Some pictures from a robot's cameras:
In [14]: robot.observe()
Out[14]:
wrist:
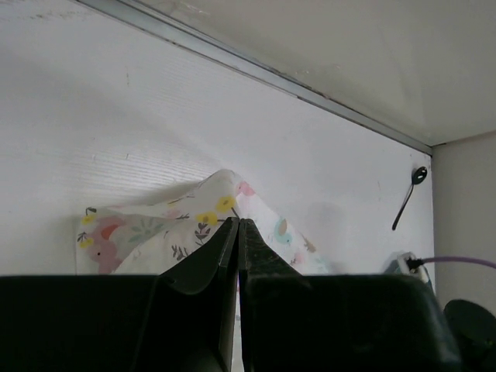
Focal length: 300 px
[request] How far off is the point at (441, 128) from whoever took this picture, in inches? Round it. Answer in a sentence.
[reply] As far as I can tell, the point at (441, 128) is 29 inches from the camera.
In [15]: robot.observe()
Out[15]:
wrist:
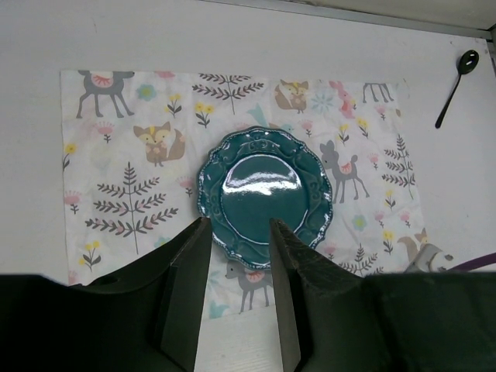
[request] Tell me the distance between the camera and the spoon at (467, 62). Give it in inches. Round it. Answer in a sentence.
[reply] The spoon at (467, 62) appears at a camera distance of 25 inches.
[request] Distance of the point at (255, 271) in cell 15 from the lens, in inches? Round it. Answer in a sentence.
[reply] As far as I can tell, the point at (255, 271) in cell 15 is 17 inches from the camera.
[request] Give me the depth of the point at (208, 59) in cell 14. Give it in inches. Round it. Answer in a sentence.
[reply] The z-distance from the camera to the point at (208, 59) in cell 14 is 17 inches.
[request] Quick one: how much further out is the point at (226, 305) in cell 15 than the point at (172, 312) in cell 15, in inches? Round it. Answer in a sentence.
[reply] The distance from the camera to the point at (226, 305) in cell 15 exceeds that to the point at (172, 312) in cell 15 by 13 inches.
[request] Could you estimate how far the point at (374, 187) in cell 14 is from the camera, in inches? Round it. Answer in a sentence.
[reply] The depth at the point at (374, 187) in cell 14 is 26 inches.
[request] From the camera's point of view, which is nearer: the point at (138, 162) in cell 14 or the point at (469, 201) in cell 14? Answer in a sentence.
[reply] Measured from the camera, the closer of the point at (138, 162) in cell 14 and the point at (469, 201) in cell 14 is the point at (138, 162) in cell 14.
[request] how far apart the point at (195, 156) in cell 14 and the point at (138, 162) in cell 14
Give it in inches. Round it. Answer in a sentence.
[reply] Measured in 3D, the distance from the point at (195, 156) in cell 14 to the point at (138, 162) in cell 14 is 3 inches.
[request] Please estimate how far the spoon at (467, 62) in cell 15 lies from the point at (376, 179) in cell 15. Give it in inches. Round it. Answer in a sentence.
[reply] The estimated distance from the point at (376, 179) in cell 15 to the spoon at (467, 62) in cell 15 is 14 inches.
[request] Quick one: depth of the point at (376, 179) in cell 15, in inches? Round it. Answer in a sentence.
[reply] The point at (376, 179) in cell 15 is at a depth of 20 inches.
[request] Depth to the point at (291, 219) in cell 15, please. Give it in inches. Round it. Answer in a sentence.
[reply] From where the picture was taken, the point at (291, 219) in cell 15 is about 18 inches away.
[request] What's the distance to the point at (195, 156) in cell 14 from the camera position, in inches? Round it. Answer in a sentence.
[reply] The estimated depth of the point at (195, 156) in cell 14 from the camera is 16 inches.
